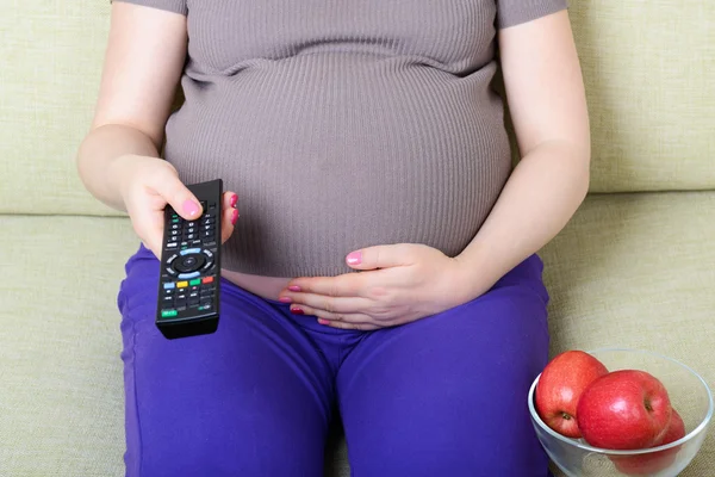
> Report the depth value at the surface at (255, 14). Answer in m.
1.36
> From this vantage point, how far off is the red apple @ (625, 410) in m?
1.12
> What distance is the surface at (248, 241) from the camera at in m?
1.29
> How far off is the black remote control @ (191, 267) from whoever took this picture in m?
1.15
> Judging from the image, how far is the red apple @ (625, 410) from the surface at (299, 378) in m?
0.31
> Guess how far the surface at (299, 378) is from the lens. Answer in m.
1.26
